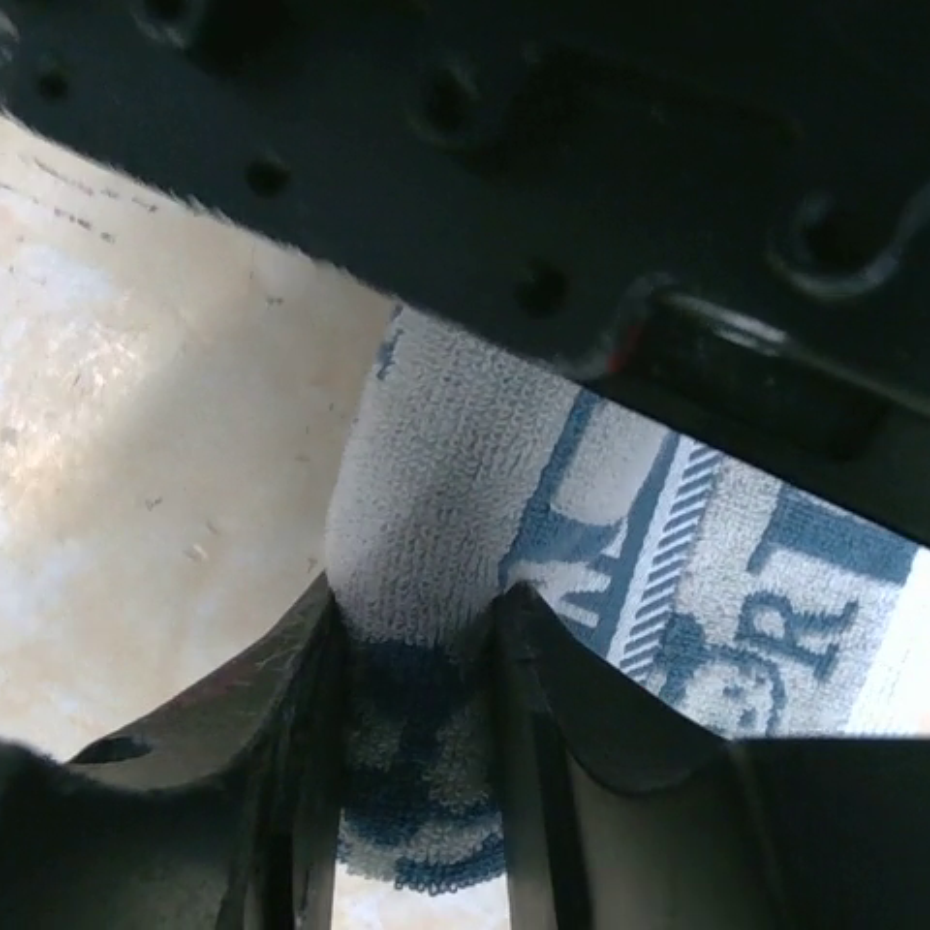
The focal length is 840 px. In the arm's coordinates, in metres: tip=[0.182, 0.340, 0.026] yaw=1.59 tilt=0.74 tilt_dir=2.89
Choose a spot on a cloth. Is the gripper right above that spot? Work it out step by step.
Cloth: at (725, 586)
Going straight down, the gripper lands at: (428, 586)
Gap right in the image ≈ 0.059 m
Gap up in the image ≈ -0.003 m
Image right, in the arm's axes = (cos(yaw), sin(yaw)) = (cos(1.59), sin(1.59)) = (-0.019, 1.000)
Image up, in the arm's axes = (-sin(yaw), cos(yaw)) = (-1.000, -0.019)
Move = gap right * image right + gap up * image up = 0.059 * (-0.019, 1.000) + (-0.003) * (-1.000, -0.019) = (0.002, 0.059) m
Goal = tip + move = (0.182, 0.340) + (0.002, 0.059) = (0.184, 0.399) m
Distance to move = sqrt(0.002^2 + 0.059^2) = 0.059 m
Lined up (within 0.02 m)? 0.059 >= 0.02, so no
